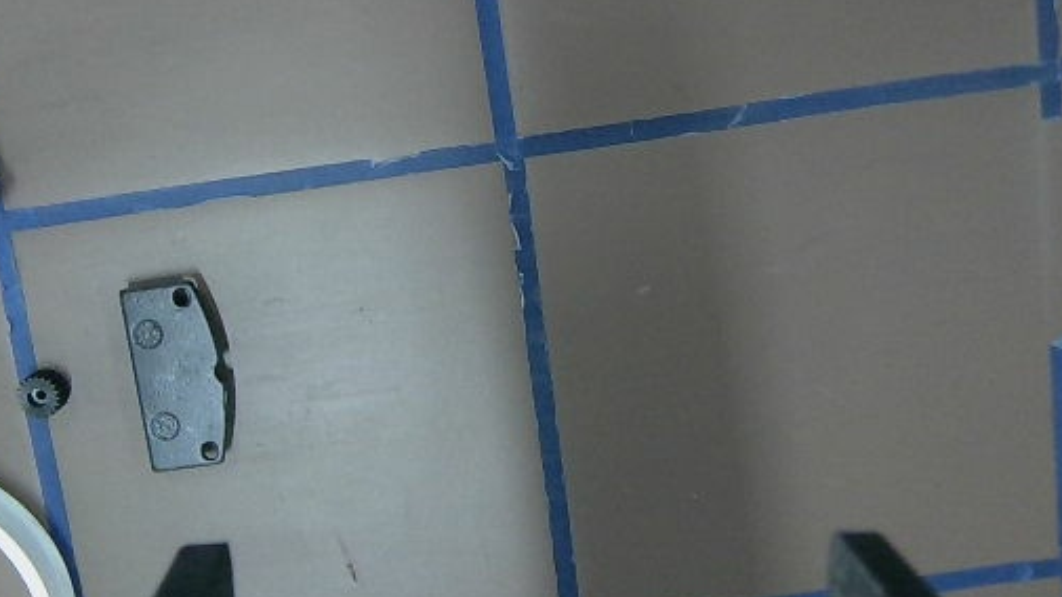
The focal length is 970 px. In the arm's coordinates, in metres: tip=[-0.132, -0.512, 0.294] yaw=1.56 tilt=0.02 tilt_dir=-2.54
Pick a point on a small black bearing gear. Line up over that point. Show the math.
Small black bearing gear: at (47, 389)
Where the gripper would land: (486, 272)
Gap right in the image ~ -0.203 m
Gap up in the image ~ -0.049 m
Image right, in the arm's axes = (cos(yaw), sin(yaw)) = (cos(1.56), sin(1.56)) = (0.011, 1.000)
Image up, in the arm's axes = (-sin(yaw), cos(yaw)) = (-1.000, 0.011)
Move = gap right * image right + gap up * image up = -0.203 * (0.011, 1.000) + (-0.049) * (-1.000, 0.011) = (0.047, -0.204) m
Goal = tip + move = (-0.132, -0.512) + (0.047, -0.204) = (-0.085, -0.716) m
Distance to move = sqrt(0.047**2 + (-0.204)**2) = 0.209 m
Lined up to begin with (within 0.02 m)? 0.209 >= 0.02, so no
